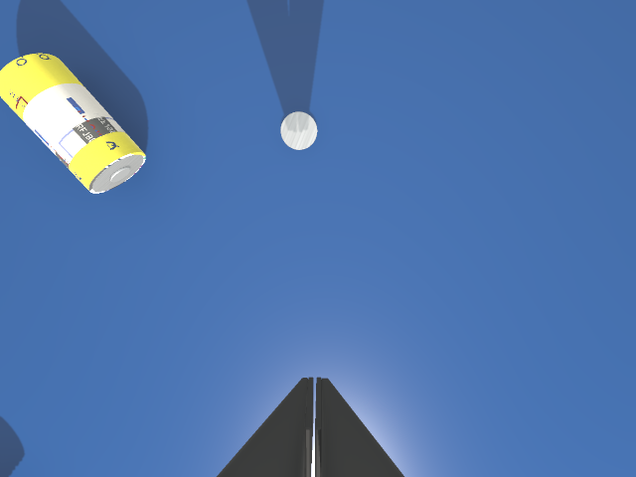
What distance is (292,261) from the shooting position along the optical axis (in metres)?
0.207

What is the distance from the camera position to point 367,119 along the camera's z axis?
19.5 cm

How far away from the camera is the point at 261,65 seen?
0.189m

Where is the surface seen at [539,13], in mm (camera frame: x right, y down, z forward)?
(120, -122, 188)

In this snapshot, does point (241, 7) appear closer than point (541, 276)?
Yes

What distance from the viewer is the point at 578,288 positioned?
0.700 ft

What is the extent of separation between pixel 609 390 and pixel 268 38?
0.991ft

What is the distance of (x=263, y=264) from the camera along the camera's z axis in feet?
0.679

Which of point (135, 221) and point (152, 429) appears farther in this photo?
point (152, 429)

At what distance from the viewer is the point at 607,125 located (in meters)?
0.198

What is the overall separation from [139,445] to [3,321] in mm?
114

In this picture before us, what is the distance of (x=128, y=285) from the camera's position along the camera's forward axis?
207 millimetres

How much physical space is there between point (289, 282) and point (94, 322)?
12.1 cm

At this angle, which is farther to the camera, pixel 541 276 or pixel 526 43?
pixel 541 276

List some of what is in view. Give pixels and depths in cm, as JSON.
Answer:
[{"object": "battery", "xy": [70, 121], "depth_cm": 16.2}, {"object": "coin", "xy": [298, 130], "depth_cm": 19.3}]

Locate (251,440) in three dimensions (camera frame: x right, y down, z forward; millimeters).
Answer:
(-17, 52, 90)

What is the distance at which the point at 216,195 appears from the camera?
20.0 centimetres

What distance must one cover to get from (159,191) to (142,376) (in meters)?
0.116
